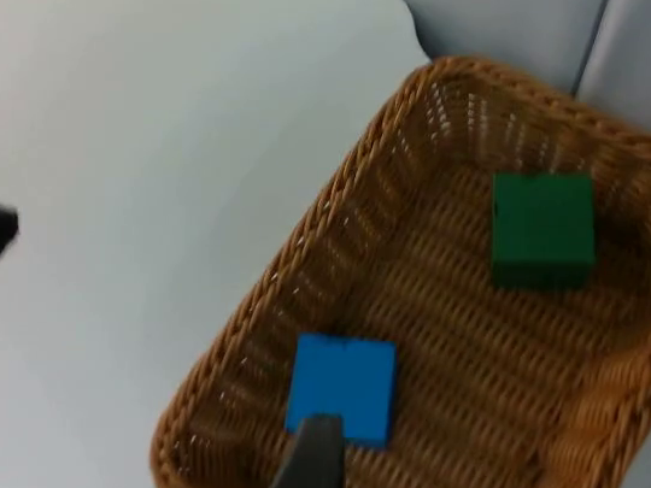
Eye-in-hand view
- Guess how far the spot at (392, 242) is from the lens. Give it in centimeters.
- 43.8cm
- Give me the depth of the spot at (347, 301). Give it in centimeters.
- 42.9cm
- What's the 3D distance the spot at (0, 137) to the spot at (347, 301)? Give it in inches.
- 11.0in
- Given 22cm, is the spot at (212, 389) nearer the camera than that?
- nope
